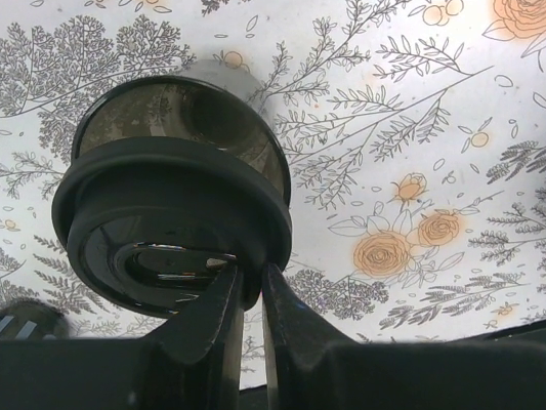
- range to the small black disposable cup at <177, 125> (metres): 0.142
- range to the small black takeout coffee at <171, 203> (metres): 0.123
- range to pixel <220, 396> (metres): 0.077
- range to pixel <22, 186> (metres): 0.276
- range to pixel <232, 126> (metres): 0.147
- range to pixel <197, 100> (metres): 0.146
